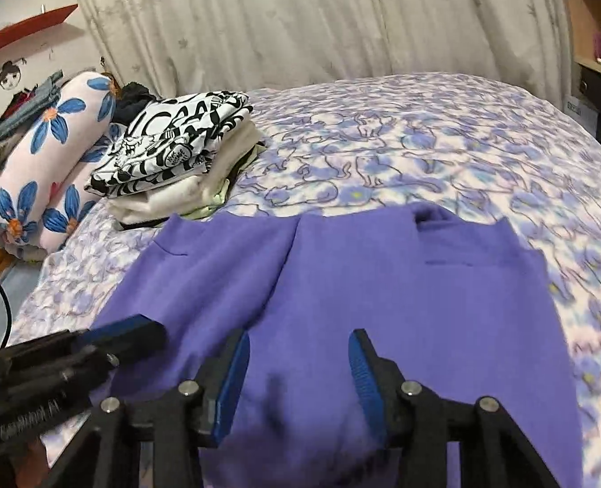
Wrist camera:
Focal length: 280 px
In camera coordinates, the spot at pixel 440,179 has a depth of 35.9 centimetres.
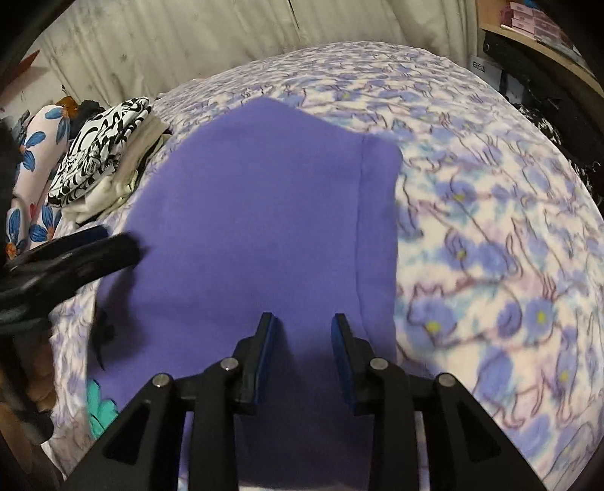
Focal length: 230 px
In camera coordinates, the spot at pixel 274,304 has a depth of 12.5 centimetres.
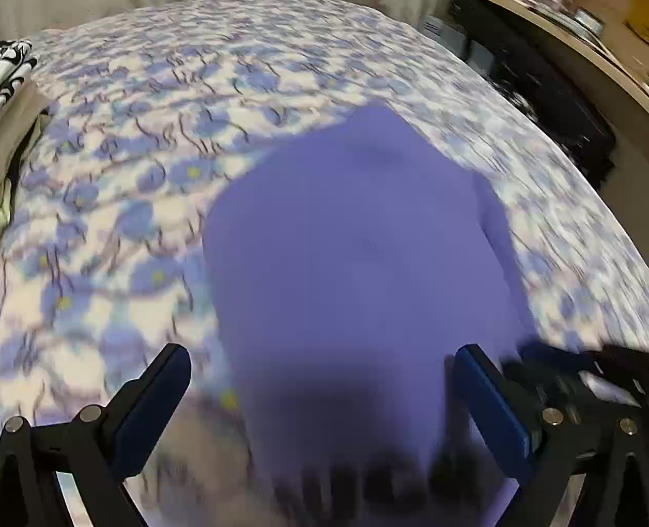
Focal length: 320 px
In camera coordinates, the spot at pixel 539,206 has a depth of 37.8 centimetres.
